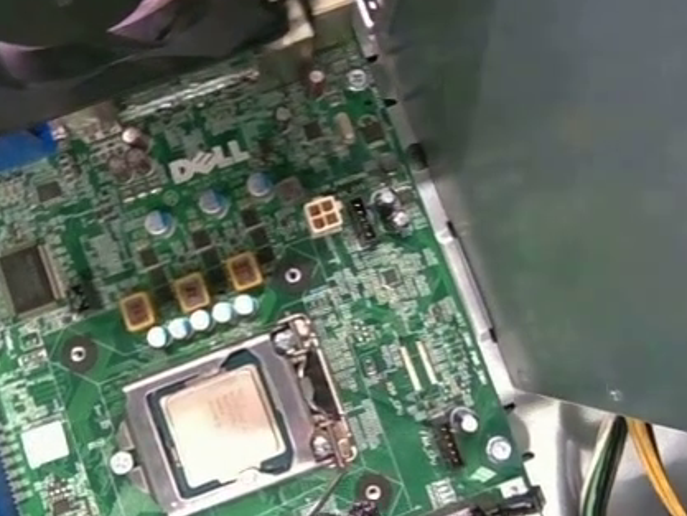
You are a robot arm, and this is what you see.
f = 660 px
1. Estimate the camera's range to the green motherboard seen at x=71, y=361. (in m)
0.209 m
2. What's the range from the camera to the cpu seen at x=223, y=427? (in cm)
20.4 cm
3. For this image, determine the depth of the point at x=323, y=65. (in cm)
22.7 cm
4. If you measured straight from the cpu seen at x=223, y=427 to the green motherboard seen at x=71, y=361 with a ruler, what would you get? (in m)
0.055 m
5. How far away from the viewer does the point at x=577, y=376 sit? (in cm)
17.3 cm
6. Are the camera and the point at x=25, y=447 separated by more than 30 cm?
No
